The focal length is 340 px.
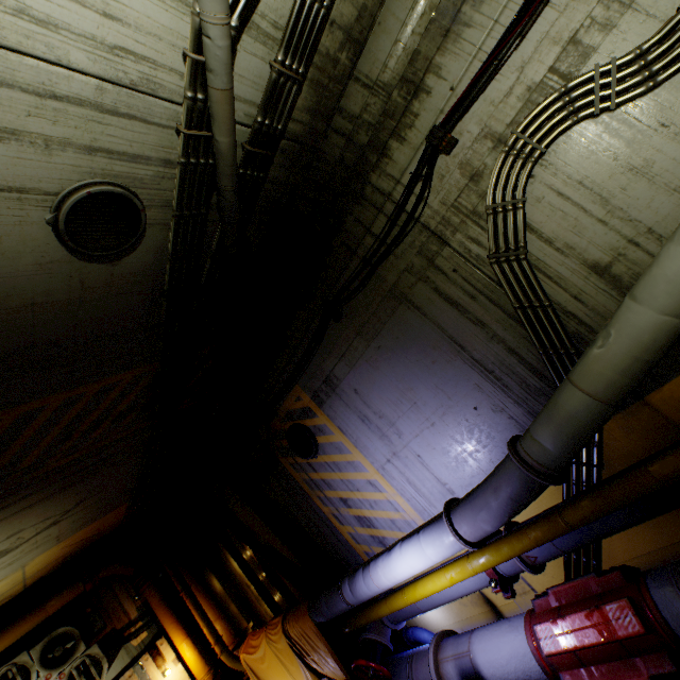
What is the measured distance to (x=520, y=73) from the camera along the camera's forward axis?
149 inches

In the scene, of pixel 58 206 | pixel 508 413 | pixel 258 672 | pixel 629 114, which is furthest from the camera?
pixel 258 672

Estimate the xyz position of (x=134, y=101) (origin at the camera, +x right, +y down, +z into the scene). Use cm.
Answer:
(-176, -204, 290)

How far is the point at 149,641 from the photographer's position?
9086mm

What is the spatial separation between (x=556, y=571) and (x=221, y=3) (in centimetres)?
766

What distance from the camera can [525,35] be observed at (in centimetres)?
366

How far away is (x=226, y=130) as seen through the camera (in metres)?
3.38

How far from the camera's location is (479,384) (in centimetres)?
493

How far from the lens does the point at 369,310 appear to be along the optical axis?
5.62 metres

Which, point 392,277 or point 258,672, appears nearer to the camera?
point 392,277

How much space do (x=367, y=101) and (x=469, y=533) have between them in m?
5.86

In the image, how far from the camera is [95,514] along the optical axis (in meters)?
8.26

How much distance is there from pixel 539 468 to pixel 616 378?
120 cm

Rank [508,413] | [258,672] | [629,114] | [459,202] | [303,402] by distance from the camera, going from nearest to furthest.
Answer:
[629,114], [459,202], [508,413], [303,402], [258,672]

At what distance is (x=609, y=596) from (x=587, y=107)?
531cm

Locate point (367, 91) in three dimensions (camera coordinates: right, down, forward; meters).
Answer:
(0.37, -3.37, 4.62)

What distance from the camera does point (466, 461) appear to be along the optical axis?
5.36 meters

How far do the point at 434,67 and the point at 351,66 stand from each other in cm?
103

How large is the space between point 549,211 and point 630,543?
434 cm

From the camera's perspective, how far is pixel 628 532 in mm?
4371

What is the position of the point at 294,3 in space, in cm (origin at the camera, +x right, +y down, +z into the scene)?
(-43, -317, 321)

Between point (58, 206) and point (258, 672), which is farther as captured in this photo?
point (258, 672)

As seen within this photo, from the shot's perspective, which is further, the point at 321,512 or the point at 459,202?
the point at 321,512
